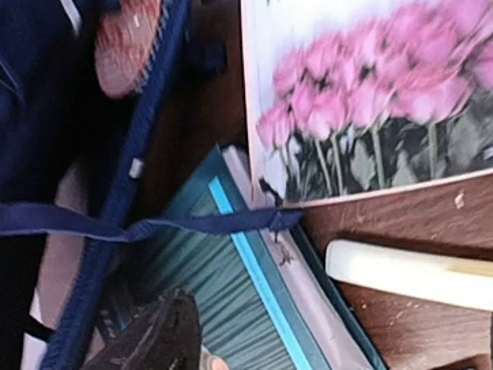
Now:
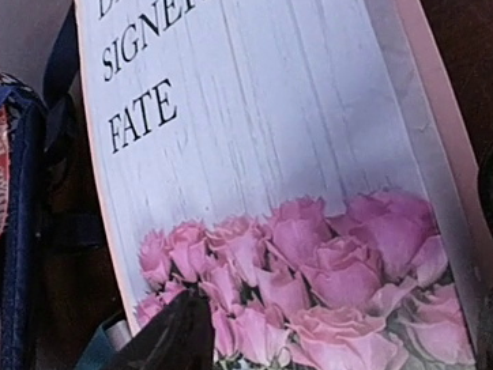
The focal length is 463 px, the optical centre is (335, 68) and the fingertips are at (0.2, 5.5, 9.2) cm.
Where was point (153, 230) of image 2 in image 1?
[293, 47]
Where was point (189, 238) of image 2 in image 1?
[325, 45]
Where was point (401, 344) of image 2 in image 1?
[467, 82]
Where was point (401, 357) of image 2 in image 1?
[467, 91]
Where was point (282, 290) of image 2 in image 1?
[392, 62]
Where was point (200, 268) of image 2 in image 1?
[331, 63]
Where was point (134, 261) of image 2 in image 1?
[267, 79]
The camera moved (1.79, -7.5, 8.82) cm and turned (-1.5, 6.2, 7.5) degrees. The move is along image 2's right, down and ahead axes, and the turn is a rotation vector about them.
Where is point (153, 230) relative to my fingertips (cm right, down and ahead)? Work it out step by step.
Match in image 1: (293, 47)
Lens distortion: too large to triangulate
Estimated depth ≈ 16.1 cm
Right of the camera ≈ -7.0 cm
Down from the camera ≈ 6.3 cm
From the fingertips = (right, down, depth) - fingertips = (-7.0, 6.3, 16.1) - (0.2, 5.5, 9.2) = (-7.2, 0.8, 6.9) cm
Between the fingers? no
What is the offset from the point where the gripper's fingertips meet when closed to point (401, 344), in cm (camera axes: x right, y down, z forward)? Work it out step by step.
Match in image 1: (467, 82)
Lens distortion: too large to triangulate
Estimated depth ≈ 10.2 cm
Right of the camera ≈ 1.7 cm
Down from the camera ≈ 7.0 cm
From the fingertips = (right, down, depth) - fingertips = (1.7, 7.0, 10.2) - (0.2, 5.5, 9.2) = (1.5, 1.5, 1.0) cm
Between the fingers? no
